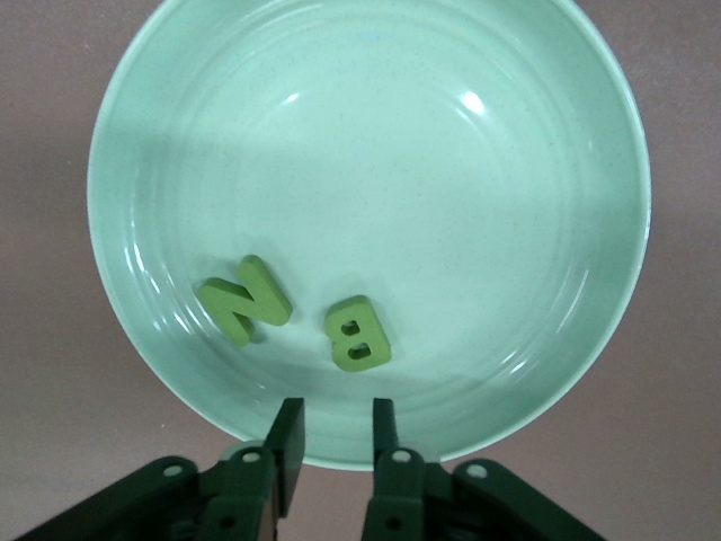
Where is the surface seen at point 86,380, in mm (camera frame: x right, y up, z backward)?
(-136, -51, -211)

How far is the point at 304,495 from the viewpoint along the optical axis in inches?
9.05

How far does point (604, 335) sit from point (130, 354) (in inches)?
8.11

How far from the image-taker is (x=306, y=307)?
0.189m

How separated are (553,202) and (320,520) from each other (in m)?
0.200

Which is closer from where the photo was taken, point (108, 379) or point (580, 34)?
point (580, 34)

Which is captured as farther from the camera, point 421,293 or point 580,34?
point 421,293

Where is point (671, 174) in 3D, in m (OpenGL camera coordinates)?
(0.120, 0.039, -0.168)

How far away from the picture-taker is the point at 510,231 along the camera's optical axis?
0.174 metres

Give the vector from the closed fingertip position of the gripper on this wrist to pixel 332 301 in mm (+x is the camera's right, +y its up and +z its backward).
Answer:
(-3, 51, -24)

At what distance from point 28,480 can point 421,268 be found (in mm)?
240

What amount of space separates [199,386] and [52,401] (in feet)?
0.311

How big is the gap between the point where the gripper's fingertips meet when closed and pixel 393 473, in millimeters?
58

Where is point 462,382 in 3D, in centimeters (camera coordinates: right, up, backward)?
(4.4, -4.8, -19.4)

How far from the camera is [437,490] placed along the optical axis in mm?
111

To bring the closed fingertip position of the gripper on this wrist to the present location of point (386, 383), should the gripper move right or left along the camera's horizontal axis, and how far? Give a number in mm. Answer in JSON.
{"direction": "right", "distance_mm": 21}

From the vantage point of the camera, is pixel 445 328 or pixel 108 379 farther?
pixel 108 379

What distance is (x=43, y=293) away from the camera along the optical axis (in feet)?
0.647

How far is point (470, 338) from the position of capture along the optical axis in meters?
0.190

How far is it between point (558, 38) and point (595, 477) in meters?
0.202

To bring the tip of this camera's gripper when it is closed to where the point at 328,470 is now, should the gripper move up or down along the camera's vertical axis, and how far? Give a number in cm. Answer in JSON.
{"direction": "down", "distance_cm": 3.8}

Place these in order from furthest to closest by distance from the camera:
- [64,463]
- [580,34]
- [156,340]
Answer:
[64,463]
[156,340]
[580,34]

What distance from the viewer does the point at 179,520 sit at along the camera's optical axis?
0.106 m

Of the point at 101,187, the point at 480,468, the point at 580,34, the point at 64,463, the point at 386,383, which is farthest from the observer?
the point at 64,463

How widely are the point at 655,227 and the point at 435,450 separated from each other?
0.423ft

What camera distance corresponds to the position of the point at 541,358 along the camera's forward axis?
181 millimetres

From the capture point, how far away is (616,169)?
0.489 feet
